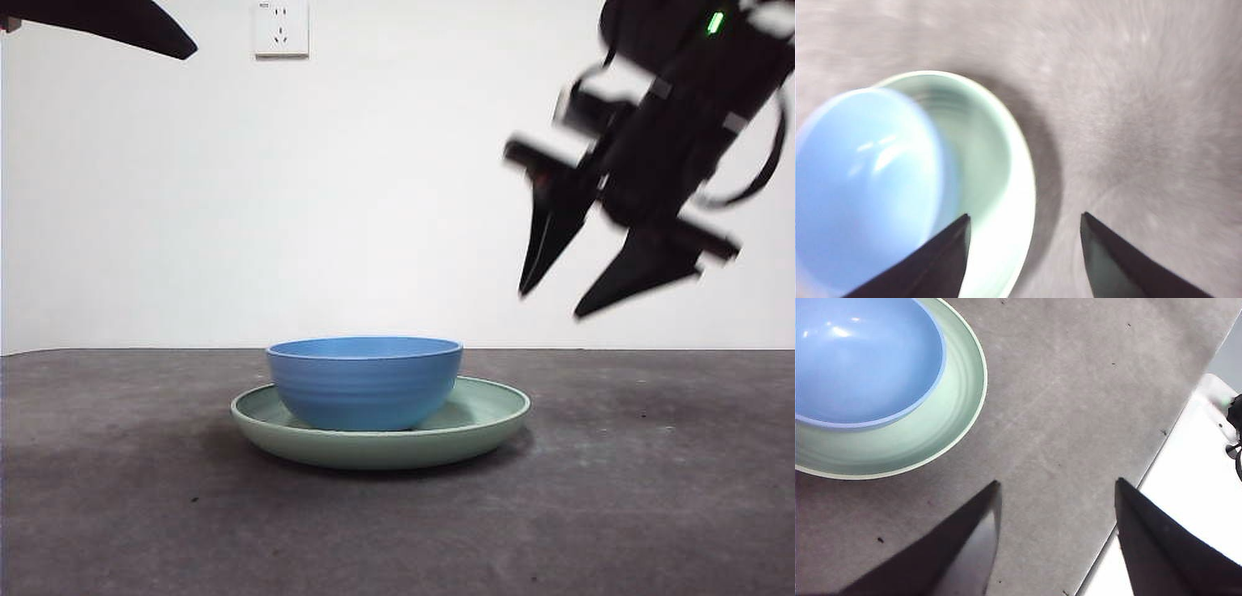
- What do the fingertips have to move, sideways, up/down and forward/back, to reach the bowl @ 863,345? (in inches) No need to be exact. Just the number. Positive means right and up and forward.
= (-7, 0, 8)
